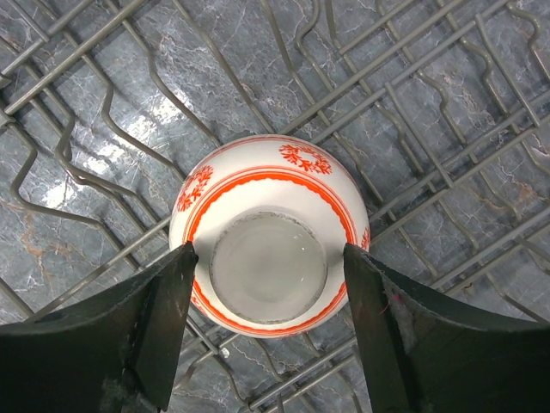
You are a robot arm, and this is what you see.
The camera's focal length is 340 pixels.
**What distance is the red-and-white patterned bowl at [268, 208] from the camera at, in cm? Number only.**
14.2

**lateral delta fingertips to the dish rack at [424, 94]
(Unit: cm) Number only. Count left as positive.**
-9.1

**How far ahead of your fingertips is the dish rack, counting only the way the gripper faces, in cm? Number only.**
9.5

